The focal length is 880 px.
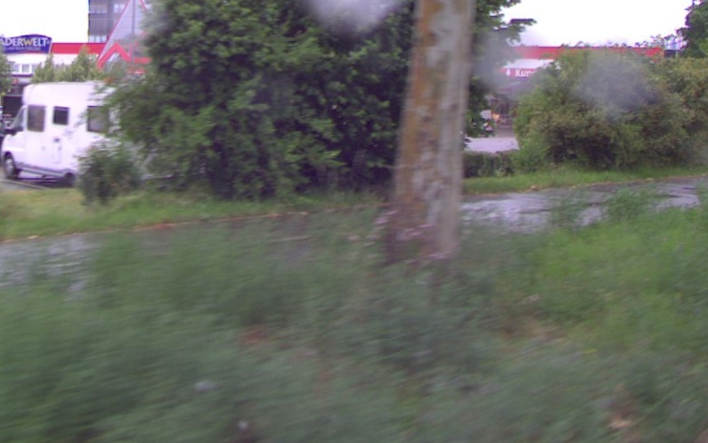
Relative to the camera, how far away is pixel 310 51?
47.4 ft

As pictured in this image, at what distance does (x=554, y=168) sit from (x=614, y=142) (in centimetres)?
194

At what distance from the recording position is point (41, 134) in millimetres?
21066

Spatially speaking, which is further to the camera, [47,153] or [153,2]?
[47,153]

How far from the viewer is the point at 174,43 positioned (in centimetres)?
1338

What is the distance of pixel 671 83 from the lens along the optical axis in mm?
24927

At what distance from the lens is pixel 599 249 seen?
917 cm

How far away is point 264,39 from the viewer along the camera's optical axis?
14.0 m

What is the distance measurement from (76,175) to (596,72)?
598 inches

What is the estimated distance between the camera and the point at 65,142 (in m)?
20.4

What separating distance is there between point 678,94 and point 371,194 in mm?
19921

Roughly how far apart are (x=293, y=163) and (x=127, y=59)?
10.6 ft

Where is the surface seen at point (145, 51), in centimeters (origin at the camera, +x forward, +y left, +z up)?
(1369, 333, 259)

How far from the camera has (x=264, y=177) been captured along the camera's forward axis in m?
14.3

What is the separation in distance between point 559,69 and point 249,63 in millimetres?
11626

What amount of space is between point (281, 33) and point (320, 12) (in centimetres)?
81

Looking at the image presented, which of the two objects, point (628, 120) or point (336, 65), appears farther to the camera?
point (628, 120)

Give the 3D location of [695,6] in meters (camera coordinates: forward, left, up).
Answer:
(56.07, -20.18, 12.55)

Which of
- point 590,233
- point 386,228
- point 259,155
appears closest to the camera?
point 386,228

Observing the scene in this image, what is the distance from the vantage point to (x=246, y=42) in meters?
13.7

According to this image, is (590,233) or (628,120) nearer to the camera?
(590,233)

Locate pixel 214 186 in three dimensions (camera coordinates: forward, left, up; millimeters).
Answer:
(13676, 2192, 495)

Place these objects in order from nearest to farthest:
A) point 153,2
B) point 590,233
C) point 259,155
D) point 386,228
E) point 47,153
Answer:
point 386,228 < point 590,233 < point 153,2 < point 259,155 < point 47,153
